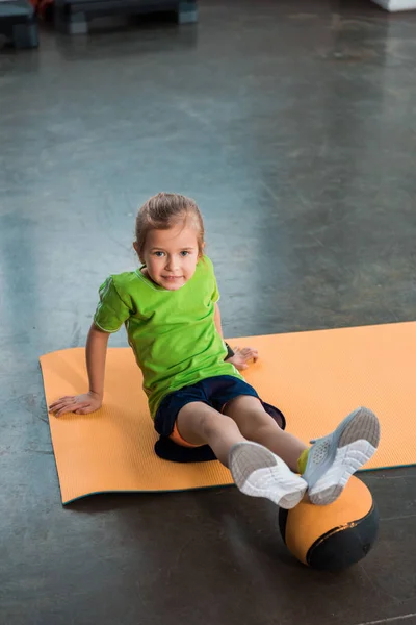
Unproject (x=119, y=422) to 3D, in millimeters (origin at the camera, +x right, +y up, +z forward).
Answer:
(-258, -318, 2531)

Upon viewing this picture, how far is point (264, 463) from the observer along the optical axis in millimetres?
1874

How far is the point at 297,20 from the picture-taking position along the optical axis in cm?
687

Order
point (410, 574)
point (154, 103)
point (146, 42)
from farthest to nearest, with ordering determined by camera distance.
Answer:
point (146, 42)
point (154, 103)
point (410, 574)

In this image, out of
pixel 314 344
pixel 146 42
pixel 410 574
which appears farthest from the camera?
pixel 146 42

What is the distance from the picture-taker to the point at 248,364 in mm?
2801

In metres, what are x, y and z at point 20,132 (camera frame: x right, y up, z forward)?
(-1.03, 0.99, 4.81)

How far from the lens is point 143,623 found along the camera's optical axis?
1.90 m

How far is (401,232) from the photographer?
380 cm

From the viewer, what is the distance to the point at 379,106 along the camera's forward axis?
518 centimetres

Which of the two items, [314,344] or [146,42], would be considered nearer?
[314,344]

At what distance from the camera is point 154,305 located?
2.37 meters

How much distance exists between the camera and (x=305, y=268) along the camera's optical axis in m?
3.52

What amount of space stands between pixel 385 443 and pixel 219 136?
277 centimetres

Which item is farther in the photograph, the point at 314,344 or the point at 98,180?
the point at 98,180

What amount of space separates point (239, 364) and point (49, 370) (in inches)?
24.0

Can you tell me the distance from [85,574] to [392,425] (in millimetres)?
969

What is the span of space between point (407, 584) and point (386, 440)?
52cm

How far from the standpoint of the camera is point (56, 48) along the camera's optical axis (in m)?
6.20

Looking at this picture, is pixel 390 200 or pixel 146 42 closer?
pixel 390 200

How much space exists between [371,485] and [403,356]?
2.14ft

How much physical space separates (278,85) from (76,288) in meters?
2.76

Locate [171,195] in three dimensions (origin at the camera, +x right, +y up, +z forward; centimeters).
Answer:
(-10, 30, 227)
